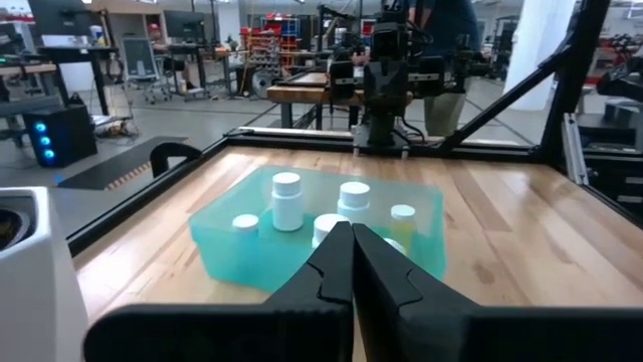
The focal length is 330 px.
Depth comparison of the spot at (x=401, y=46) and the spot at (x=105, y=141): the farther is the spot at (x=105, y=141).
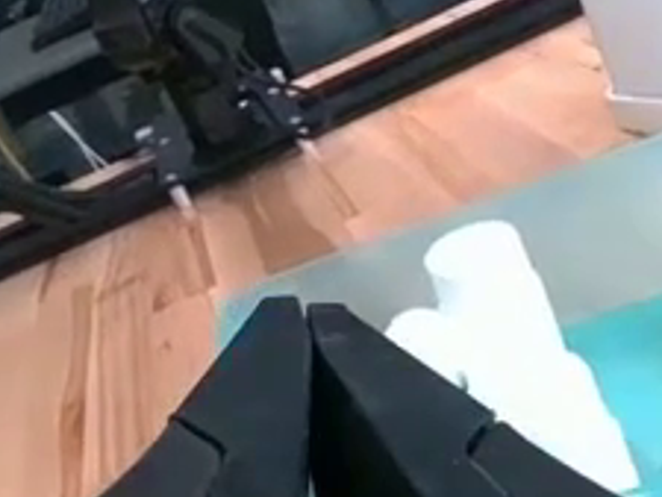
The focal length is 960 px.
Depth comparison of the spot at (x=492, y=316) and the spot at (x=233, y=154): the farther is the spot at (x=233, y=154).
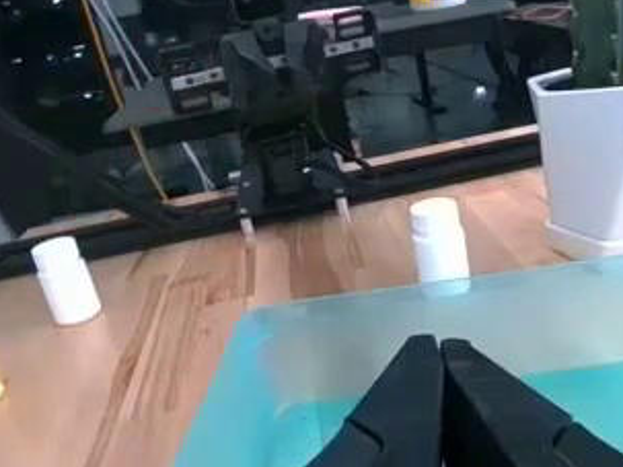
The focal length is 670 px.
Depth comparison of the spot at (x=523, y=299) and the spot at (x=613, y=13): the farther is the spot at (x=613, y=13).
